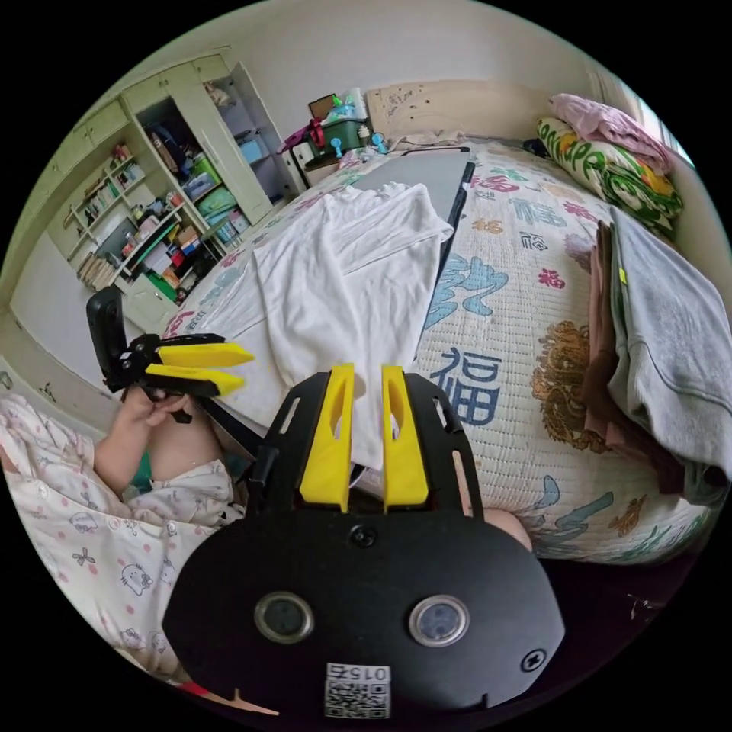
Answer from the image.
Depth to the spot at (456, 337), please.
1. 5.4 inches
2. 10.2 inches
2. 10.2 inches
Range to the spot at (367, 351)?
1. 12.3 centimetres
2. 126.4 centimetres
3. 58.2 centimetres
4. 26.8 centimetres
4. 26.8 centimetres
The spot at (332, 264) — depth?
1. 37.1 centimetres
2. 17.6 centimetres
1. 37.1 centimetres
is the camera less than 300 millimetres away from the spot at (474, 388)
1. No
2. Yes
2. Yes
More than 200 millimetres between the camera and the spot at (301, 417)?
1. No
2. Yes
1. No
